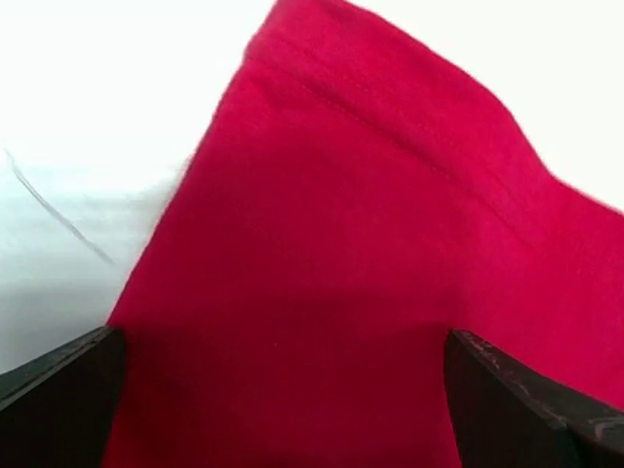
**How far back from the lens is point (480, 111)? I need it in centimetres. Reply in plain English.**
Relative to the camera, point (480, 111) sits at a depth of 15.7 cm.

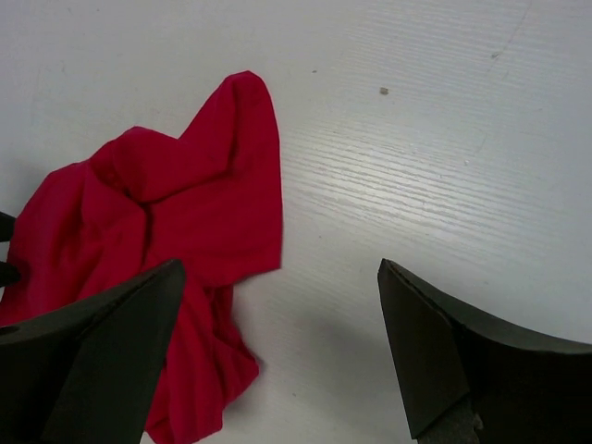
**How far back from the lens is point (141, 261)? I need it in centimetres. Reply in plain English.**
Relative to the camera, point (141, 261) sits at a depth of 27.9 cm.

